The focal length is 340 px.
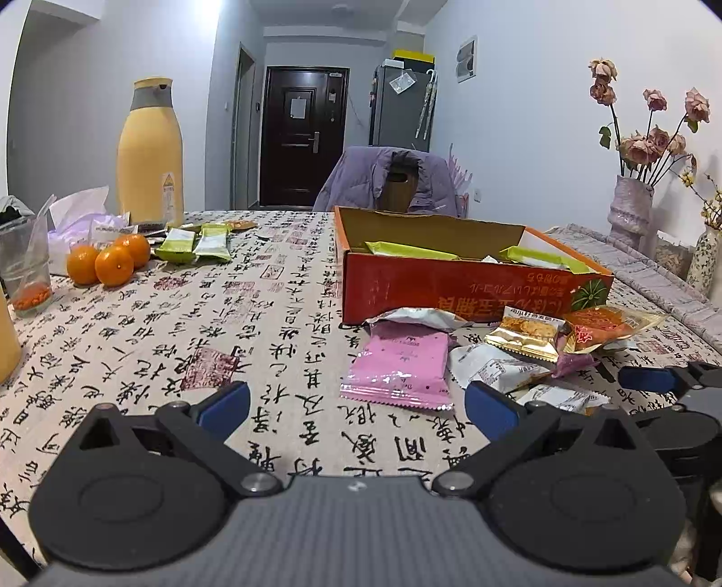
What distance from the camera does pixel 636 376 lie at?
0.189m

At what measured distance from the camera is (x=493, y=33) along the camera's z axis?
1507mm

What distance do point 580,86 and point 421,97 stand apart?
2.130 m

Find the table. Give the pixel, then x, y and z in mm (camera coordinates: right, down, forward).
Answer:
(158, 343), at (-172, 36, 252)

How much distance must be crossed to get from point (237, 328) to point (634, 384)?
1.111 feet

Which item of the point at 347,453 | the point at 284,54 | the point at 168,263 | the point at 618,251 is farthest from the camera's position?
the point at 284,54

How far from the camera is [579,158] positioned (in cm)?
103.6

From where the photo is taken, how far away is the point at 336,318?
1.061ft

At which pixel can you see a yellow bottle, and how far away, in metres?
(150, 149), 0.478 metres

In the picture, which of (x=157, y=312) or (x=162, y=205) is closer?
(x=157, y=312)

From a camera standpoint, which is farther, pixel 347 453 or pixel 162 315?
pixel 162 315

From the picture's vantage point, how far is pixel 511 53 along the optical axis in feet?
4.498

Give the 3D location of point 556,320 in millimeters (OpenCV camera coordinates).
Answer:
(185, 18, 277)

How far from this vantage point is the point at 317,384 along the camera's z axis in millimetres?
232

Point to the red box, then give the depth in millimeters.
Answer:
(451, 286), 301 millimeters

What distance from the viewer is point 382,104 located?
2777 millimetres

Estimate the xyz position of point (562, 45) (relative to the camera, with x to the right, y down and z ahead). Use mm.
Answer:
(899, -1128, 957)

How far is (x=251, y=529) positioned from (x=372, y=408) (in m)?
0.176

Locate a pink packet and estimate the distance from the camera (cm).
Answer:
(399, 366), 22.8 cm

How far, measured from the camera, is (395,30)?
297.3cm

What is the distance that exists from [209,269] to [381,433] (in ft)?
1.060
